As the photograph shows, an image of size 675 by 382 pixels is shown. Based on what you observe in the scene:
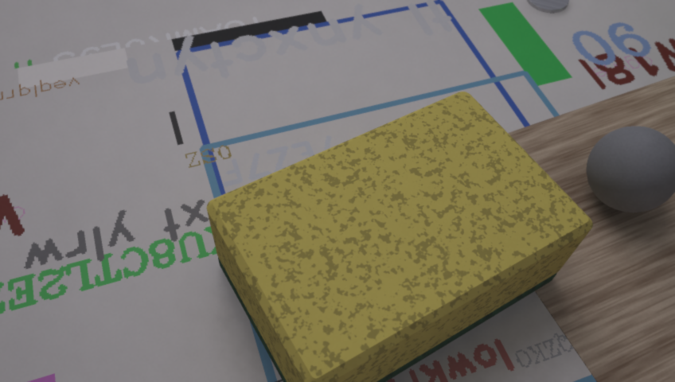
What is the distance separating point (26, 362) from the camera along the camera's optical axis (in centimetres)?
18.3

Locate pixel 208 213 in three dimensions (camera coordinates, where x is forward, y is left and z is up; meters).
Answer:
(0.175, 0.037, -0.007)

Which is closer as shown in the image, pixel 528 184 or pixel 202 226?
pixel 528 184

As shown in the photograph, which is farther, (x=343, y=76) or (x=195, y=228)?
(x=343, y=76)

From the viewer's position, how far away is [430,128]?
195 mm

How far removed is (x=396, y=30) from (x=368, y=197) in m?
0.13

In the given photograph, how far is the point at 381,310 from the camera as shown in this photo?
0.518 ft

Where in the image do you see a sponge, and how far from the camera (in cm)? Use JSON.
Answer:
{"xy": [392, 243], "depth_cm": 17.0}

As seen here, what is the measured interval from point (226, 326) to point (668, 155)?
6.24 inches

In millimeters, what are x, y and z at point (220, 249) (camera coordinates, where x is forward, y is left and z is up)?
(184, 36, -18)

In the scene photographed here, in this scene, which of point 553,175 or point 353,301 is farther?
point 553,175

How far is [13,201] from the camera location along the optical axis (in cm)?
21.5

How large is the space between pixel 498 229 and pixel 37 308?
147 millimetres

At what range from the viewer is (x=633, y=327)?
19.9cm

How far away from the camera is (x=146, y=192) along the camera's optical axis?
0.723 feet

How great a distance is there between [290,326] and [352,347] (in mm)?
17

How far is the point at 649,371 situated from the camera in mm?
191

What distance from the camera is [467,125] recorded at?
0.20 meters
